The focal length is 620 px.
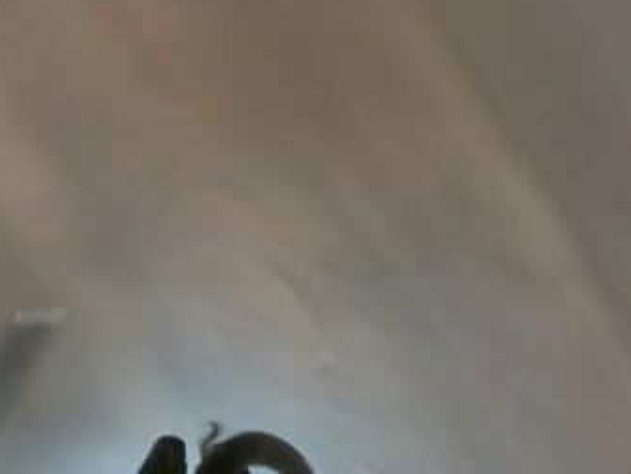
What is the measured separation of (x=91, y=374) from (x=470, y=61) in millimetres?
416

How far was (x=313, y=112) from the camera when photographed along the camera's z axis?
51.9 centimetres

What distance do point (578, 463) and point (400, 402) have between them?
0.549 feet

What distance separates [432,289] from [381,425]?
11.9 centimetres

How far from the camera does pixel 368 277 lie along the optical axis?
502mm

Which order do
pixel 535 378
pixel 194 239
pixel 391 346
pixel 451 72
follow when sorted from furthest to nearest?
pixel 451 72, pixel 535 378, pixel 391 346, pixel 194 239

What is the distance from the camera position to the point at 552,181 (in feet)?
1.884

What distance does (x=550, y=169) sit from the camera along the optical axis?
572 millimetres

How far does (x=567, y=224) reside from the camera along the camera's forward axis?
1.900ft

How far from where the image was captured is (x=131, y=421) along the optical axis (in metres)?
0.400

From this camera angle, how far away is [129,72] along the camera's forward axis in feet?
1.513

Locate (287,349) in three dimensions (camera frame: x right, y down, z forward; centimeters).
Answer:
(-2.2, 8.4, 45.9)

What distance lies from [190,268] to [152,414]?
0.351 ft

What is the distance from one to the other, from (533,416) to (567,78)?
28.1 centimetres

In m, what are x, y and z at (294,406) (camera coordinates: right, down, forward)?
(-0.016, 0.124, 0.451)

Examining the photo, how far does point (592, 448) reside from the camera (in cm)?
54.9

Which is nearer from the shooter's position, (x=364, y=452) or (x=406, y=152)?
(x=364, y=452)

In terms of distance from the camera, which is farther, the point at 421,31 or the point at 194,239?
the point at 421,31

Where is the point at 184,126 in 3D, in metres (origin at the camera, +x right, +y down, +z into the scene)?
(-0.102, -0.086, 0.469)

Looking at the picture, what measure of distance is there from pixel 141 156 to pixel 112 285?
0.100 meters

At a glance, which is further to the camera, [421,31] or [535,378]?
[421,31]

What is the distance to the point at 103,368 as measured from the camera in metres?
0.400

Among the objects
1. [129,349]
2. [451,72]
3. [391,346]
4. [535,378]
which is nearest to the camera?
[129,349]
